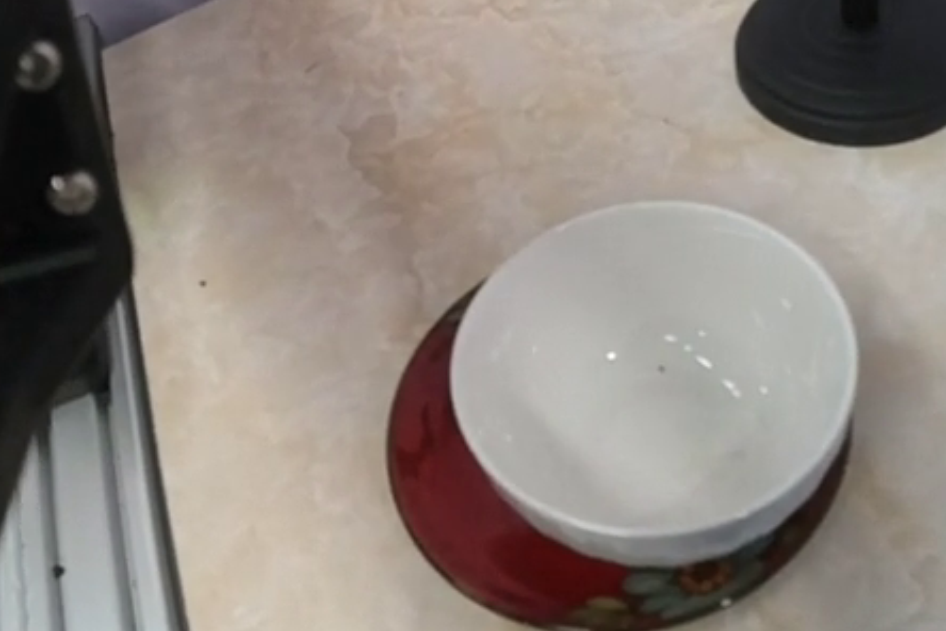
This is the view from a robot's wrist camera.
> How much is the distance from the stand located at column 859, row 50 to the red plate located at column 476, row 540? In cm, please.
26.6 cm
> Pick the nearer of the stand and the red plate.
The red plate
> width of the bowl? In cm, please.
11.5 cm
